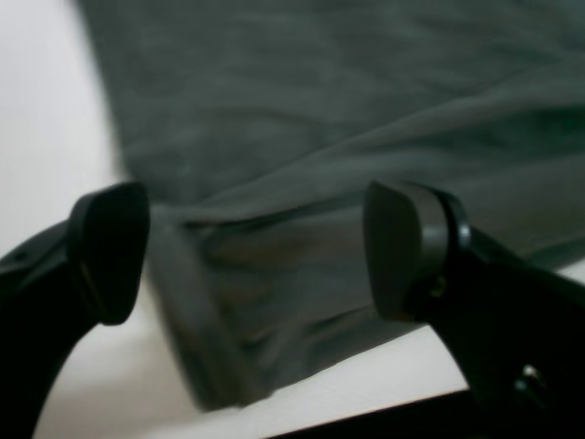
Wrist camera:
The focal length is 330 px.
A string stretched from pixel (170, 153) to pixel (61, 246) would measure 115 mm.
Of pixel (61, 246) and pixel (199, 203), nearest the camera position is pixel (61, 246).
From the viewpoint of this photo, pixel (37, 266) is 62 mm away.
